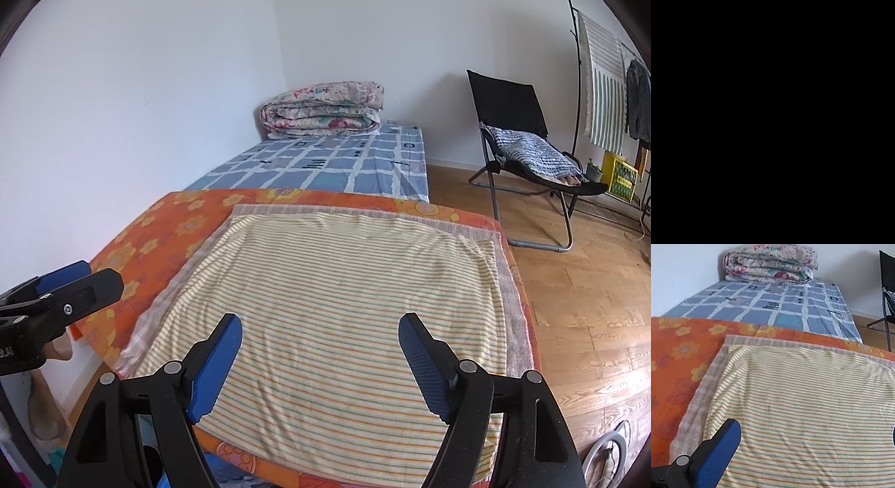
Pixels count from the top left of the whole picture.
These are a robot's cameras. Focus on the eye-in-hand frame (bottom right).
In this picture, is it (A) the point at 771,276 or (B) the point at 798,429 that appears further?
(A) the point at 771,276

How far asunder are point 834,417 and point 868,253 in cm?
176.5

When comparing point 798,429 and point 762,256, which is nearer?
point 798,429

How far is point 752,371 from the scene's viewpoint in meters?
0.474

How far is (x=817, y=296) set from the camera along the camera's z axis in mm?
1185

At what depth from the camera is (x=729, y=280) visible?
1.378 m

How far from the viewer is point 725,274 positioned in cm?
141.8

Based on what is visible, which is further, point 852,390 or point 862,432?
point 852,390

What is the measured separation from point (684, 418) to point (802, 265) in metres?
1.284

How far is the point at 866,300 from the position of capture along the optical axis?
1.685m

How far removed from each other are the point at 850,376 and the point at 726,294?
90.3 cm

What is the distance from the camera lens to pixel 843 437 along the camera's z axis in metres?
0.333

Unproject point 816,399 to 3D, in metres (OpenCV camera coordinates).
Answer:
(0.097, 0.077, 0.411)

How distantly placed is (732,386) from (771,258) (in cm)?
117.6

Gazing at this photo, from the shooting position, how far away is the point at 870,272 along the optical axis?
59.64 inches

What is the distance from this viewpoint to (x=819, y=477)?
27.0cm

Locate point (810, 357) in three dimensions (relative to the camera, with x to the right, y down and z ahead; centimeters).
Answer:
(10.6, -2.5, 53.5)
